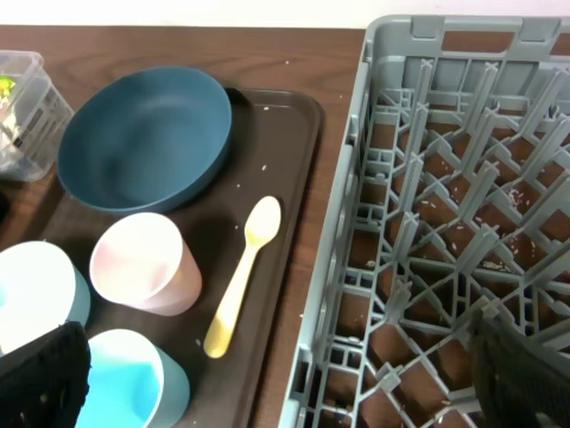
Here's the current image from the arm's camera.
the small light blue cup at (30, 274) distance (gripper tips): 370 mm
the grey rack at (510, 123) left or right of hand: right
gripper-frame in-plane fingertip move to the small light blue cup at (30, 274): left by 239 mm / down by 141 mm
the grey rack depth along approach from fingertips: 320 mm
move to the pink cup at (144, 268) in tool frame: left by 113 mm / down by 115 mm / forward by 217 mm
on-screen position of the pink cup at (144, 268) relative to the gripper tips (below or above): above
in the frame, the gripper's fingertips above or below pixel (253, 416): above
